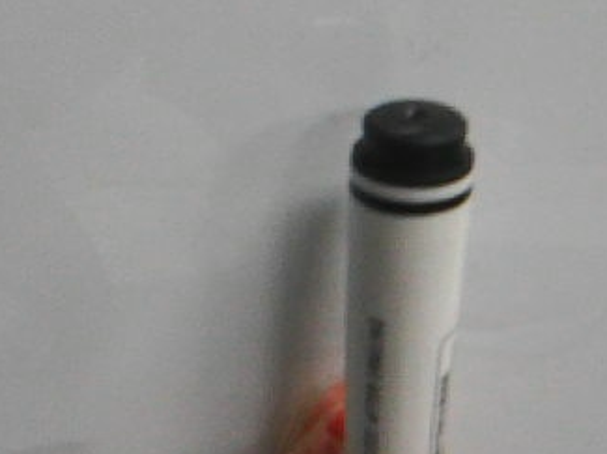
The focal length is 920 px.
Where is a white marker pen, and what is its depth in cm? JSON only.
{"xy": [413, 157], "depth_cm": 11.6}
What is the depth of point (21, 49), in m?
0.10
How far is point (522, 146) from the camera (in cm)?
13.5
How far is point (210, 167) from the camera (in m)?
0.12
